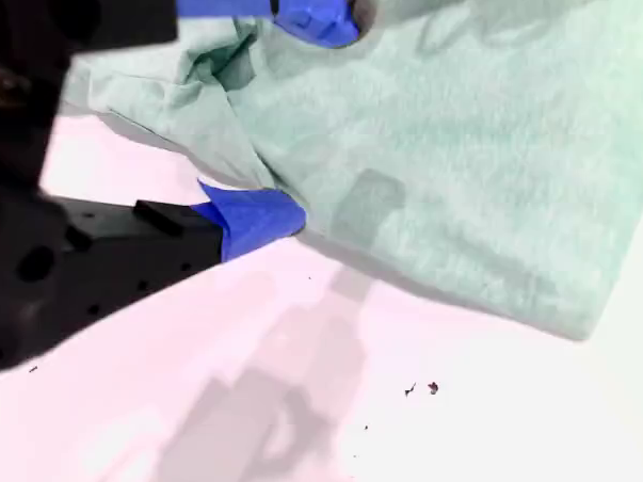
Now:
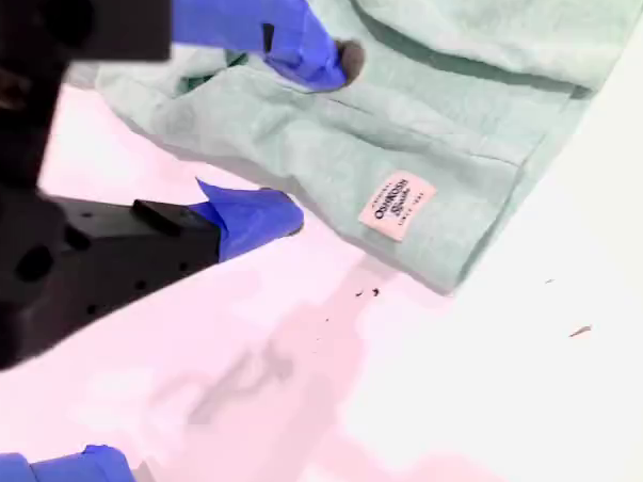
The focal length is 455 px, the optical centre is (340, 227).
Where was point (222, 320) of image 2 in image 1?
[224, 437]
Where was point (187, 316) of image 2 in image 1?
[178, 430]
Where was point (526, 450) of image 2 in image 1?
out of view
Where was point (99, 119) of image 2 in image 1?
[98, 188]
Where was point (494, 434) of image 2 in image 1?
out of view
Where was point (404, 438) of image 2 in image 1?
out of view
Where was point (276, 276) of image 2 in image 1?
[298, 376]
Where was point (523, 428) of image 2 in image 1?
out of view
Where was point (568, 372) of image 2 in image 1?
out of view
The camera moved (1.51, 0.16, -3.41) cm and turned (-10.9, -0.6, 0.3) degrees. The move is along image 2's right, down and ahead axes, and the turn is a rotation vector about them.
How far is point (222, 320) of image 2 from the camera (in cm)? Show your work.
In image 1: (224, 437)
Lens distortion: too large to triangulate
Depth ~ 20.1 cm
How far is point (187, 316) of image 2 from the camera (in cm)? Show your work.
In image 1: (178, 430)
Lens distortion: too large to triangulate
Depth ~ 20.9 cm
